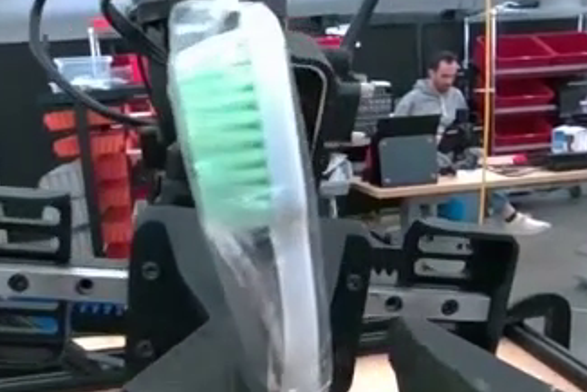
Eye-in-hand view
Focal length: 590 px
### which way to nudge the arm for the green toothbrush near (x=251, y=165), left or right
Left!

